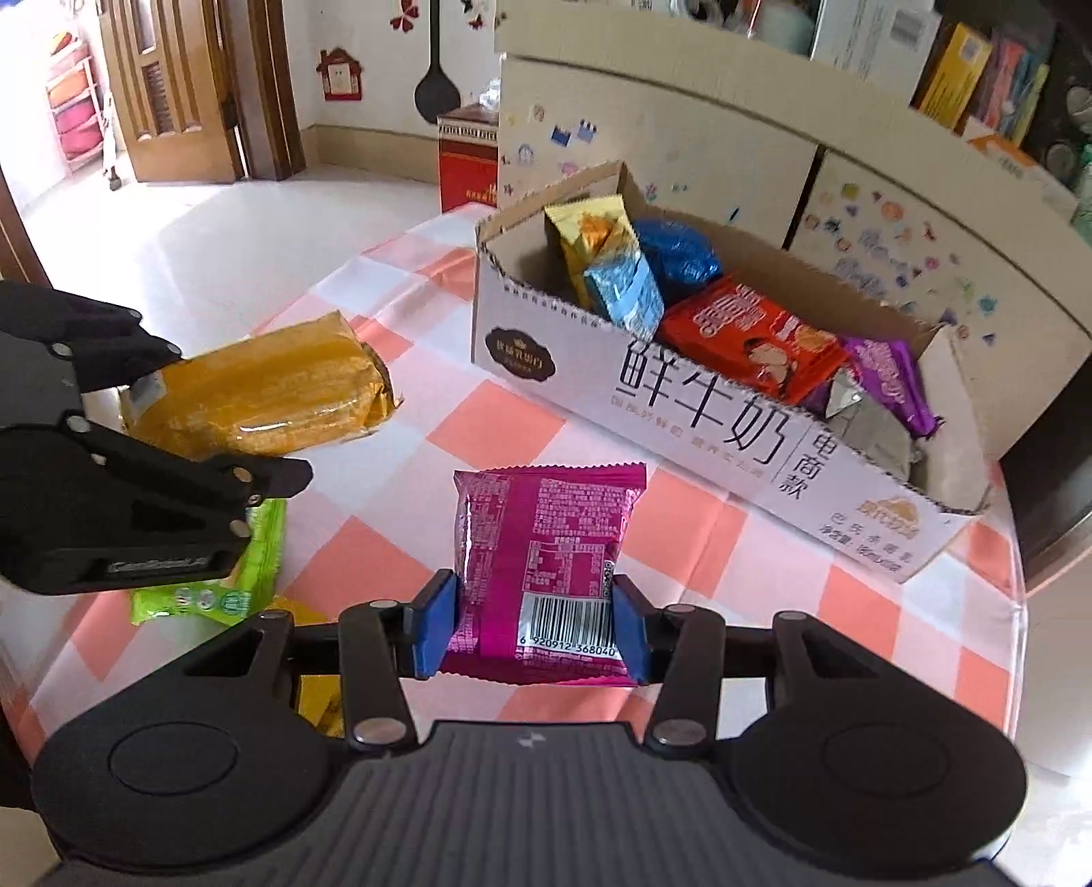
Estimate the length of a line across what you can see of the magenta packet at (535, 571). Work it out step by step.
Physical span ≈ 4.4 cm
Opposite edges: (455, 566), (612, 576)
Span in pixels = √((612 - 455)² + (576 - 566)²) = 157 px
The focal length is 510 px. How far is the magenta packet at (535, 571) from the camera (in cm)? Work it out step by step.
Distance = focal length · physical span / span in pixels = 510 · 4.4 / 157 = 14.3 cm
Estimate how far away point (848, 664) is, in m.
0.070
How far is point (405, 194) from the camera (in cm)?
100.5
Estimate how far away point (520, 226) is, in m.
0.249
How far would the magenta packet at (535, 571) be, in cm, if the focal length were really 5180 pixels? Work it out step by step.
Distance = focal length · physical span / span in pixels = 5180 · 4.4 / 157 = 145.2 cm
